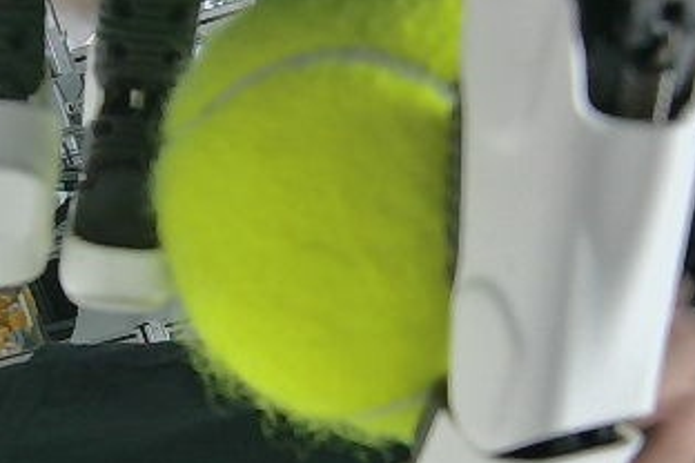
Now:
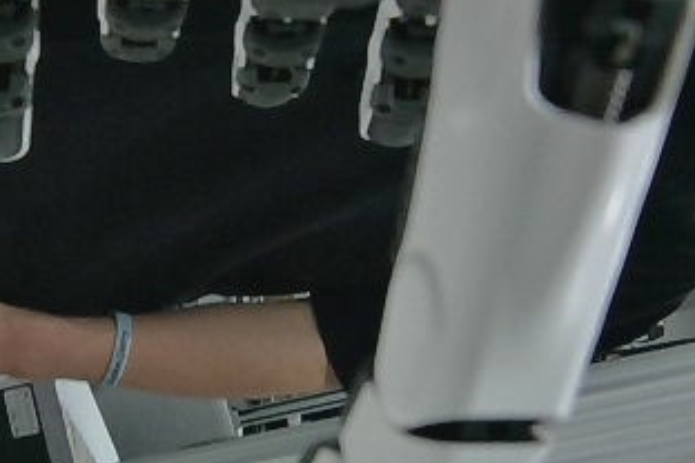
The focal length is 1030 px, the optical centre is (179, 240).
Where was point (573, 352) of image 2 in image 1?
on the gripper
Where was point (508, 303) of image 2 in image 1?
moved
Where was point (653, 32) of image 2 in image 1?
on the gripper
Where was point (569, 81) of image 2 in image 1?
on the gripper
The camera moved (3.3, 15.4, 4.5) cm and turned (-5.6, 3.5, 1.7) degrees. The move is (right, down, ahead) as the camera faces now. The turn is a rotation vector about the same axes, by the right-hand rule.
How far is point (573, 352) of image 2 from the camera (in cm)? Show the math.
Same point in image 1: it moves with the camera, so can't triangulate
Depth: about 9.8 cm
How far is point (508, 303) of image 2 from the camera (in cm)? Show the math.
Same point in image 1: it moved, so can't triangulate
Depth: about 9.3 cm
